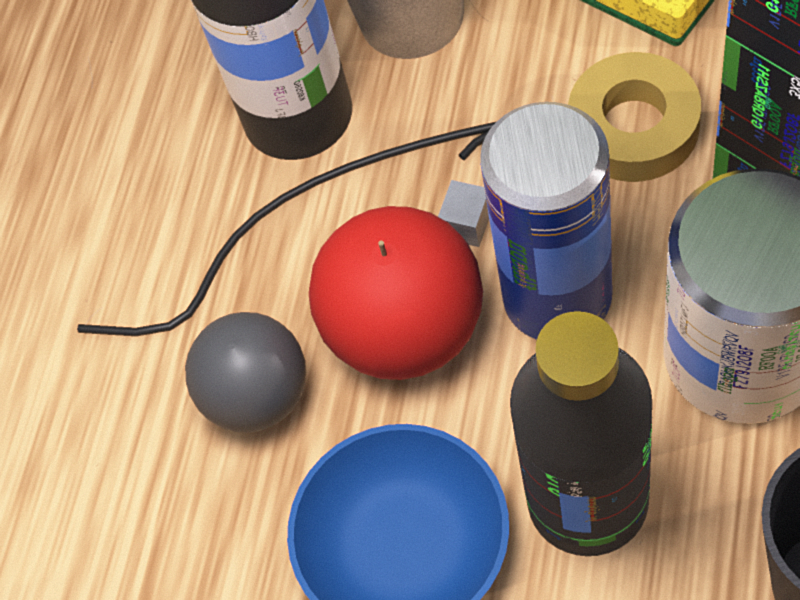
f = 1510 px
### What is the distance between the can at (549, 213) and the block at (466, 211), measured point to point? Round it. Say it as you would aloud.
Thirteen centimetres.

### What's farther from the viewpoint: the can at (549, 213) or the block at (466, 211)?
The block.

### Compare the depth of pixel (784, 47) and pixel (711, 172); which is closer to the camera?
Pixel (784, 47).

### At what distance from the camera does pixel (308, 579) appear? Round it. Say it as you would aloud.
Sixty-seven centimetres.

### Estimate the camera's range to pixel (331, 339). Round it. Say it as you would aloud.
Sixty-nine centimetres.

